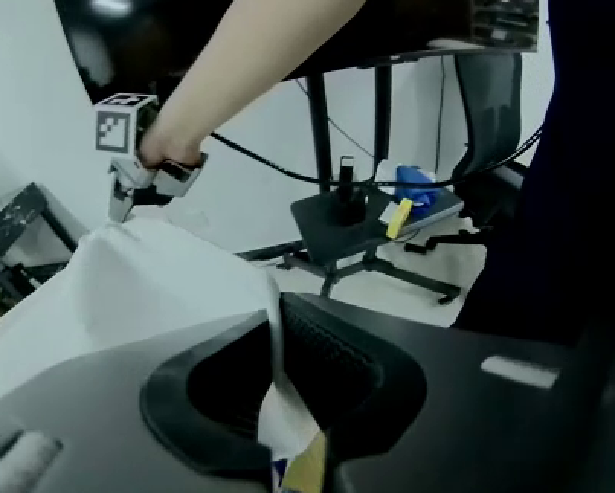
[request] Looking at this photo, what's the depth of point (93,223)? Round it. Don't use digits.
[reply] ninety-two centimetres
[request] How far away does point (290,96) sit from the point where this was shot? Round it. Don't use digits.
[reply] seventy-two centimetres
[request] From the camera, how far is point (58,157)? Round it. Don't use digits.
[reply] sixty-two centimetres
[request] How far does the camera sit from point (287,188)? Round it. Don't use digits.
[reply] one hundred two centimetres
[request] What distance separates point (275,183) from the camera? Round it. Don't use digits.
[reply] ninety-nine centimetres
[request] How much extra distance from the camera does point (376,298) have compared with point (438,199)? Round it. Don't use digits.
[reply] fifty centimetres
